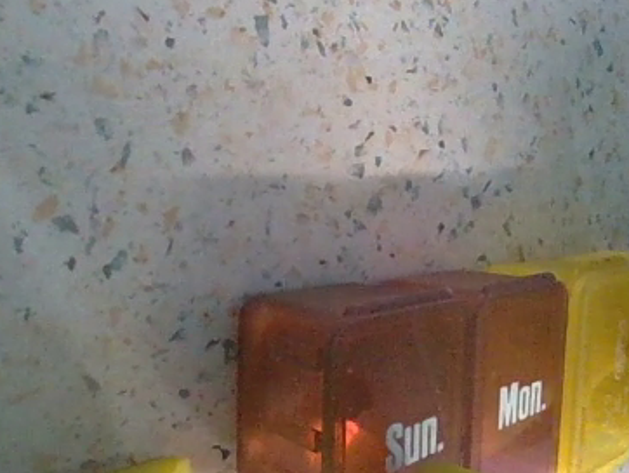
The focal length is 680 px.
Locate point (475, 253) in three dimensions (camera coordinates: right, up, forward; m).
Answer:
(0.032, -0.003, 0.138)

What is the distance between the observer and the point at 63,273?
8.2 centimetres

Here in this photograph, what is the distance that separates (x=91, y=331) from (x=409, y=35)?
0.243 feet

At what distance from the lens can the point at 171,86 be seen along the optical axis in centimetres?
9.0

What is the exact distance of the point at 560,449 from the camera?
4.71 inches

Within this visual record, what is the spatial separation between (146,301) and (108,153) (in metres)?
0.020

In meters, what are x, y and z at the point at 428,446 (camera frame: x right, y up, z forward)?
(0.016, -0.029, 0.095)

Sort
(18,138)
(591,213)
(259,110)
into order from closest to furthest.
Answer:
1. (18,138)
2. (259,110)
3. (591,213)

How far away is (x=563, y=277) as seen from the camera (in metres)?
0.122

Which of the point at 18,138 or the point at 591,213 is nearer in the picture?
the point at 18,138

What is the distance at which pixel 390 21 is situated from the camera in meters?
0.116

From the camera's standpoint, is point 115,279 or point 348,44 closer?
point 115,279

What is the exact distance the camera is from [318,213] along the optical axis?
0.109 metres

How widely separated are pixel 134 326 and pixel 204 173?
2.3 centimetres

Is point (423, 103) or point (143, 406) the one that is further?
point (423, 103)

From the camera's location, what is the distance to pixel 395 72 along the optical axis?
0.118 meters

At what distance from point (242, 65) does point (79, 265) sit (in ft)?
0.120

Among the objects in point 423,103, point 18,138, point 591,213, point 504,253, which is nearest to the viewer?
point 18,138

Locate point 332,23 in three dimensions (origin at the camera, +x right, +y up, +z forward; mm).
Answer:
(3, 34, 108)

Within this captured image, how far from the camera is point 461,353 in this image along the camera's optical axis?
0.098 meters

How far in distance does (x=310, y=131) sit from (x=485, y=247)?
0.173 feet

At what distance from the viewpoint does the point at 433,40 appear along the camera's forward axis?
0.124 m

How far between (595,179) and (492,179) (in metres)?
0.043
